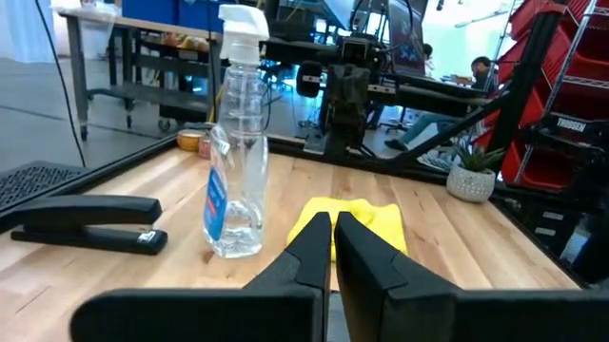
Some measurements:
Which is further off, the spot at pixel (463,196) or the spot at pixel (144,54)?
the spot at pixel (144,54)
Please compare the spot at pixel (539,109) and the spot at pixel (129,227) and say which is nearer to the camera.
the spot at pixel (129,227)
How far does the camera sit from the spot at pixel (379,94)?
57.3 cm
Is the spot at pixel (280,265) or the spot at pixel (200,88) the nearer one?
the spot at pixel (280,265)
